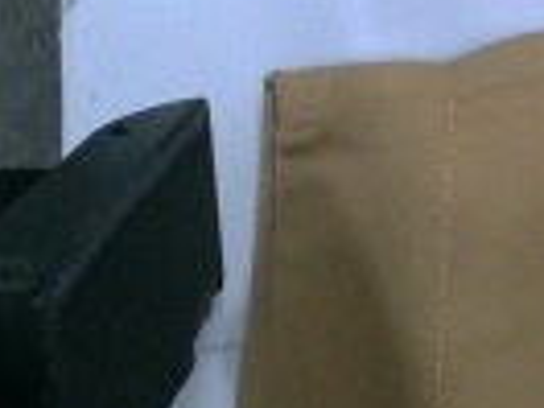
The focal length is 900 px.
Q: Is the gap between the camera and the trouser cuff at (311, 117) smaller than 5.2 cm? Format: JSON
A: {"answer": false}
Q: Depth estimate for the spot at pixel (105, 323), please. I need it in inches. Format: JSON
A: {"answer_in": 3.0}
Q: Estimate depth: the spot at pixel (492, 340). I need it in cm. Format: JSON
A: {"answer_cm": 10.4}
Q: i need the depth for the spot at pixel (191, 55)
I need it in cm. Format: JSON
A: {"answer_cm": 12.3}
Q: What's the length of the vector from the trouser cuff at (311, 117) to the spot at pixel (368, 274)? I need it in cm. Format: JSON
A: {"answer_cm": 2.2}
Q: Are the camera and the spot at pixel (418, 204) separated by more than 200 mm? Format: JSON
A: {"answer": false}
